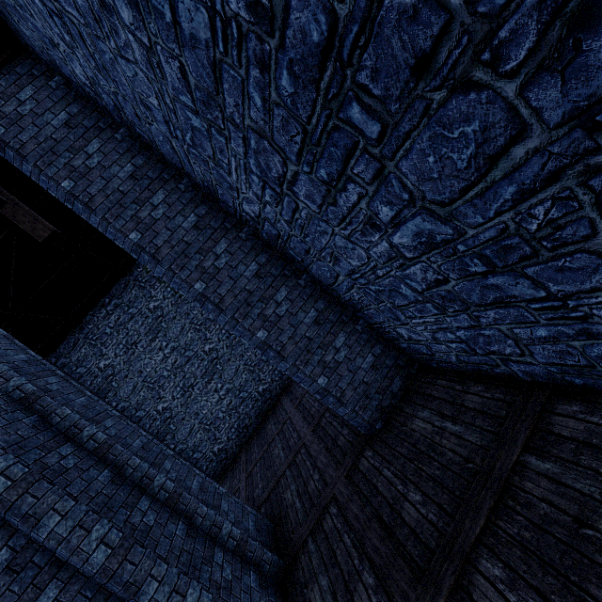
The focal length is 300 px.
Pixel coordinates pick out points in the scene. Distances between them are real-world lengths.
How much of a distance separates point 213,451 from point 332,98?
16.1 metres

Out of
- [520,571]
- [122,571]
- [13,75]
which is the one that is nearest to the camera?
[520,571]

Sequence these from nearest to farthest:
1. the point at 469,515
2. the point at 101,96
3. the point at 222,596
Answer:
the point at 469,515, the point at 222,596, the point at 101,96

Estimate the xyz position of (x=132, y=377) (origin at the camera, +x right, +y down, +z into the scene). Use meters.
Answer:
(-8.18, 3.71, 14.58)

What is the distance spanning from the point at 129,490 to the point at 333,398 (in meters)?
3.78

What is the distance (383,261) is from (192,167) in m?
3.76

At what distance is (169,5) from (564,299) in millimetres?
3998

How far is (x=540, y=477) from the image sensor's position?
307 cm

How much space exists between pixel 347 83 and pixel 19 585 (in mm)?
6725

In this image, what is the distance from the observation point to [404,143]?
215 cm

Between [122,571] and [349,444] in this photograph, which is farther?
[349,444]

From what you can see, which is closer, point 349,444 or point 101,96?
point 101,96

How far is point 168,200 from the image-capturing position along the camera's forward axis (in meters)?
5.81

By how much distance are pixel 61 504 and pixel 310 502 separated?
4.45 meters

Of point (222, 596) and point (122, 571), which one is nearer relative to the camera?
point (122, 571)

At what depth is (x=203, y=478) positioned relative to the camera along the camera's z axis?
270 inches

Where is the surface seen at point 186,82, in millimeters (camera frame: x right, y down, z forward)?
(-1224, -2341, 3223)

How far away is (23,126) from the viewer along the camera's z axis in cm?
550

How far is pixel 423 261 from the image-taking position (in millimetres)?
3186

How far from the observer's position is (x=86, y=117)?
5719 mm

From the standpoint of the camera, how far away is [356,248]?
3895 millimetres

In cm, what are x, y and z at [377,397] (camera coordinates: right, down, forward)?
(155, 195, 609)

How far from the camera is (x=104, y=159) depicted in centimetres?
569
